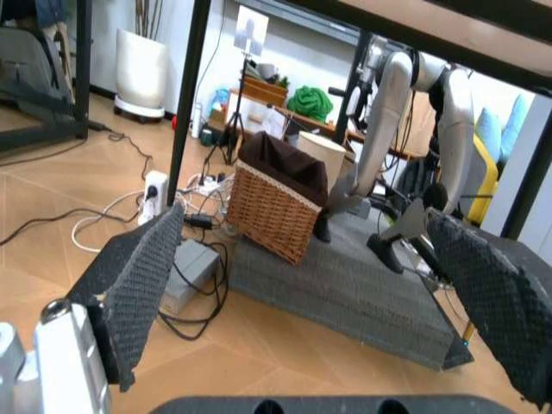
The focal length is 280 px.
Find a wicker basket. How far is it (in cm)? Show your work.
Pixel: (271, 213)
Edge pixels: (232, 191), (310, 237)
Apparent size = √((310 - 232)² + (237 - 191)²) = 91 px
Real size ≈ 29.5 cm
Distance = focal length · real size / apparent size = 280 · 29.5 / 91 = 90.8 cm
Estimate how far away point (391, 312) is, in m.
0.934
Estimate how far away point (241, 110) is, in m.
2.295
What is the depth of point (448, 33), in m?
0.784
